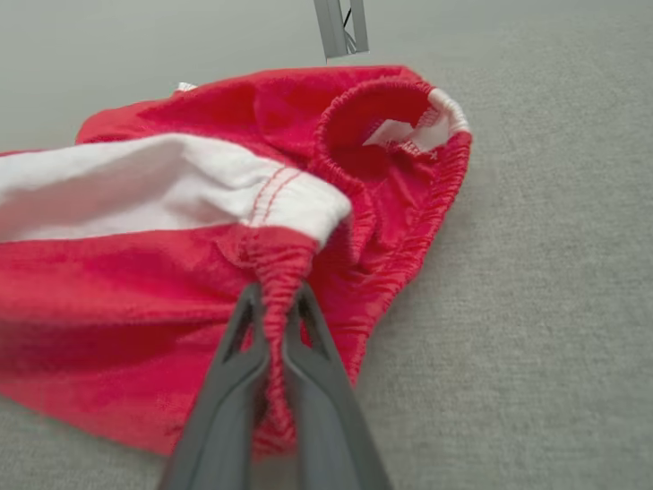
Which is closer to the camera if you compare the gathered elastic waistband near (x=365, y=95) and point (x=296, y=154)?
The gathered elastic waistband near (x=365, y=95).
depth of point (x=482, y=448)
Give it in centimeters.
About 13.2 centimeters.
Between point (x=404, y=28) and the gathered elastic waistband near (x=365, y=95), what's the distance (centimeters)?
About 56.3 centimeters.
